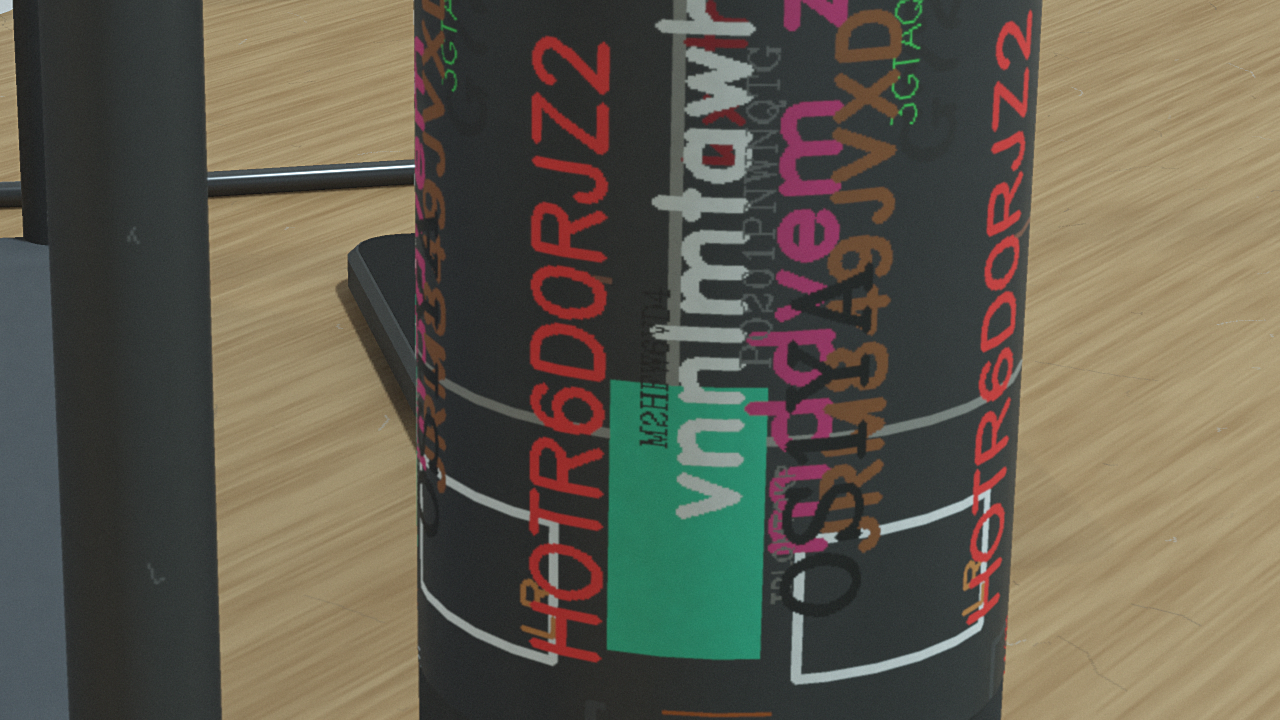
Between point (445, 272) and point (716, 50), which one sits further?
point (445, 272)

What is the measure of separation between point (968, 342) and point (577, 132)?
43 millimetres

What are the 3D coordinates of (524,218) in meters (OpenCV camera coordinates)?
(-0.010, -0.013, 0.295)

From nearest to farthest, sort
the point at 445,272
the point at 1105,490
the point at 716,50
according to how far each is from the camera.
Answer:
the point at 716,50 → the point at 445,272 → the point at 1105,490

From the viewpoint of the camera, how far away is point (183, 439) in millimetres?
267

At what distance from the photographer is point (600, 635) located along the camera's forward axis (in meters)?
0.30

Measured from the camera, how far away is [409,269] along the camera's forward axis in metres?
0.57

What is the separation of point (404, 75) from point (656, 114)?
1.500 feet

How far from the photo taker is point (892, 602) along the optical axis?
305 millimetres

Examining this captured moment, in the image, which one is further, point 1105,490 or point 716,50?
point 1105,490

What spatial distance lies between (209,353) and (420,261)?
1.87 inches

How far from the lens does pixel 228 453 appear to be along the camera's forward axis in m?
0.50

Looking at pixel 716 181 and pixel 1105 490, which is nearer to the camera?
pixel 716 181

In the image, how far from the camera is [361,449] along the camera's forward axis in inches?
19.84

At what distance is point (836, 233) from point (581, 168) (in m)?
0.02

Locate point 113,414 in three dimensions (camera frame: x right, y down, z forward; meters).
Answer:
(-0.043, 0.004, 0.264)

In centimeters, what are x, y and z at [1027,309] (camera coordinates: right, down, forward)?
(6.9, -0.9, 57.8)

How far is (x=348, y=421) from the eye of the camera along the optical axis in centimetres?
51.6

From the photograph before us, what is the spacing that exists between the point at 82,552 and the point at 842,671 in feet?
0.25

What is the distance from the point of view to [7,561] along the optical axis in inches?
17.26

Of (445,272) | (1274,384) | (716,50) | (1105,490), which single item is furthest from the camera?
(1274,384)

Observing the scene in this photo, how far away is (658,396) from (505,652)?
3.3 centimetres

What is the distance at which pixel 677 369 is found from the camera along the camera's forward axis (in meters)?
0.29
